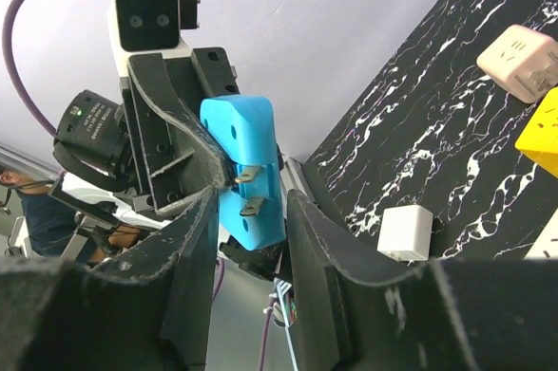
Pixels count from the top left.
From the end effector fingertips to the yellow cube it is ten inches.
